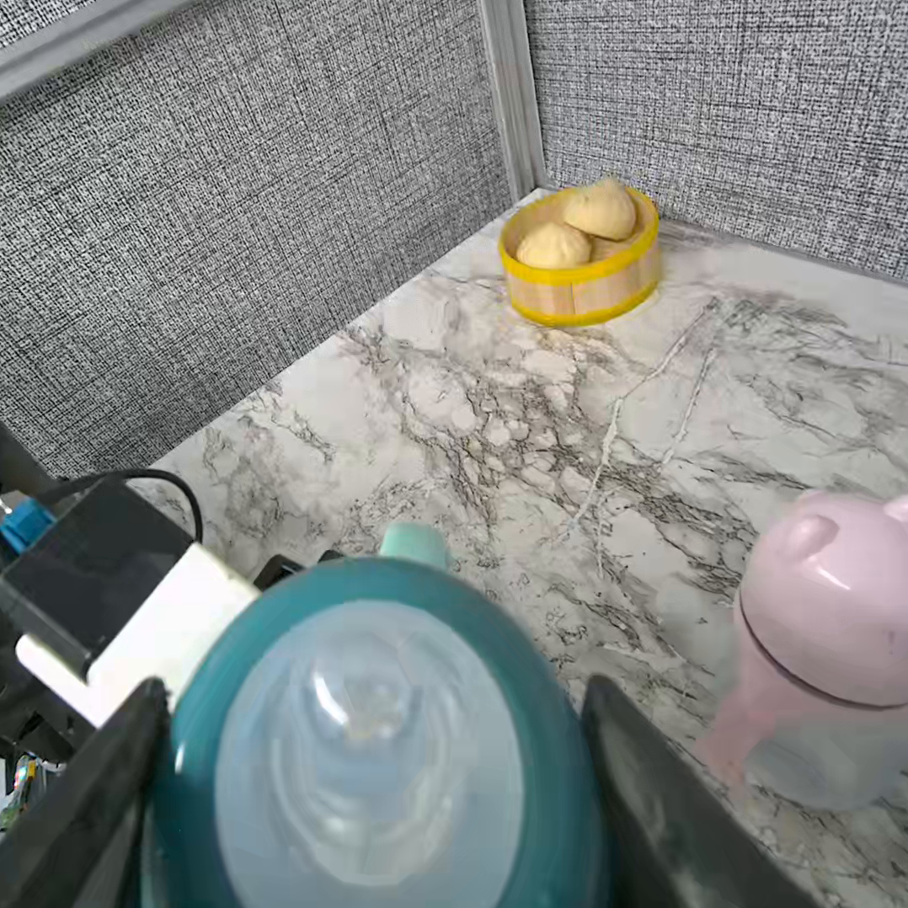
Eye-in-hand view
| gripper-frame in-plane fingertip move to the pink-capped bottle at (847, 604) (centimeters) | right by 16.4; down by 6.2 |
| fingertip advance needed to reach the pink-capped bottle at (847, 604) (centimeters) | 8.5 |
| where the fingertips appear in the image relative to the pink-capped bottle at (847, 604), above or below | below |
